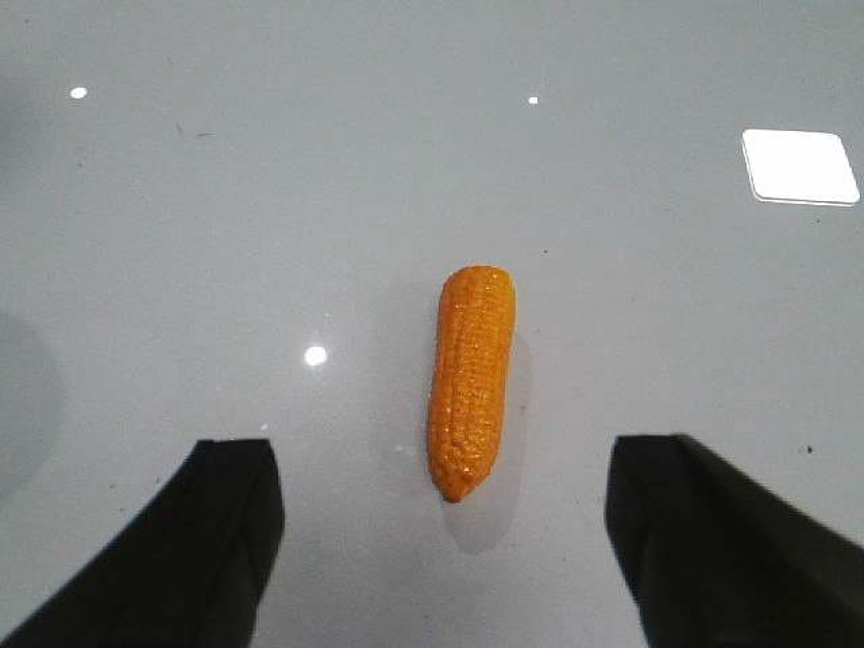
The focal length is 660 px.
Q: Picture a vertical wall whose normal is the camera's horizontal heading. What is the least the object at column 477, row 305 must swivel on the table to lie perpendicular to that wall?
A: 6°
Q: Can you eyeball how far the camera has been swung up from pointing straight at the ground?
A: 34°
